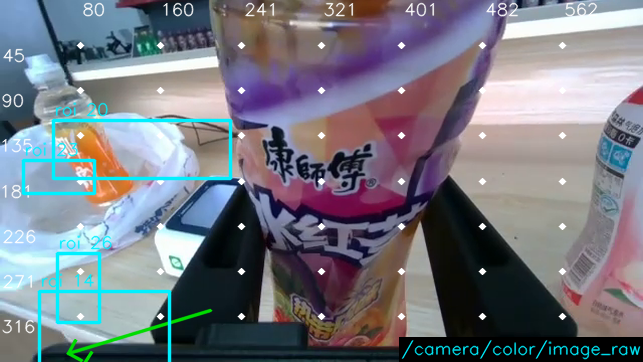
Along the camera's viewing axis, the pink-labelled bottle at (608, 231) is 0.21 meters out.
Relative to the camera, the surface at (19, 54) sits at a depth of 0.74 meters.
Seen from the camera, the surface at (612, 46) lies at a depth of 0.45 meters.
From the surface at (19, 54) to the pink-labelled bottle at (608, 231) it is 1.07 meters.
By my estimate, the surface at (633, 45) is 0.45 meters from the camera.
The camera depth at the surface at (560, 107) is 0.52 meters.
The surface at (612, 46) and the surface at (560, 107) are 0.10 meters apart.
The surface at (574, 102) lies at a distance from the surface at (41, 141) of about 0.86 meters.
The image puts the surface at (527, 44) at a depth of 0.49 meters.
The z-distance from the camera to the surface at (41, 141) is 0.53 meters.
